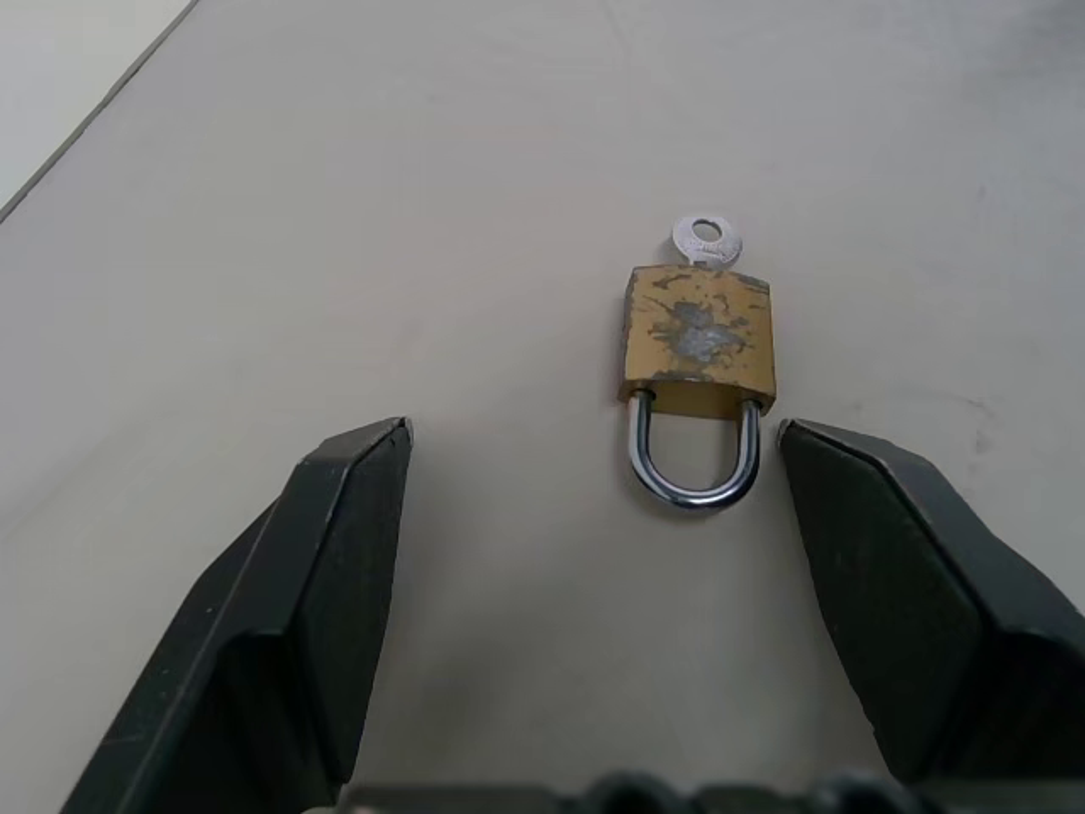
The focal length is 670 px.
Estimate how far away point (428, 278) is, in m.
0.118
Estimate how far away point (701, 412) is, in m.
0.103
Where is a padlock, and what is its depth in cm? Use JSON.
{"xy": [699, 317], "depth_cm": 10.2}
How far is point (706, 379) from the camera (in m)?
0.096
